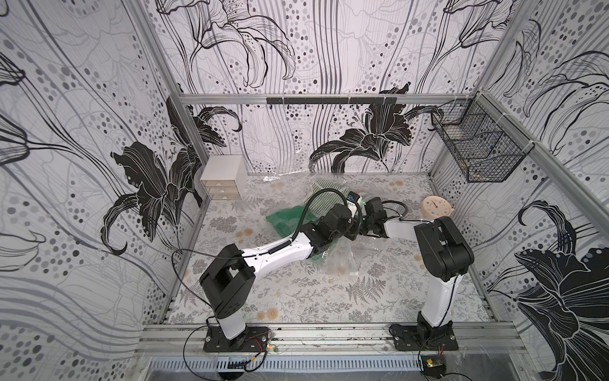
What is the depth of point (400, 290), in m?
0.854
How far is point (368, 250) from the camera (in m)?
0.938
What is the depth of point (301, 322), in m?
0.787
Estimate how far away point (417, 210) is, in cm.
108.5
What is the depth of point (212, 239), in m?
0.994
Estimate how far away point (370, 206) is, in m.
0.834
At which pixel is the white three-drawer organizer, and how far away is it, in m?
(223, 177), 1.025 m
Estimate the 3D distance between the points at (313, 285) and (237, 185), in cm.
54.1
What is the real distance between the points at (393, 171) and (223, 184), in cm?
88.3
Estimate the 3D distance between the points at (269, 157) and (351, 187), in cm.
44.2
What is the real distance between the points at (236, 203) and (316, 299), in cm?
57.8
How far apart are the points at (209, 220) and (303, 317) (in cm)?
59.0
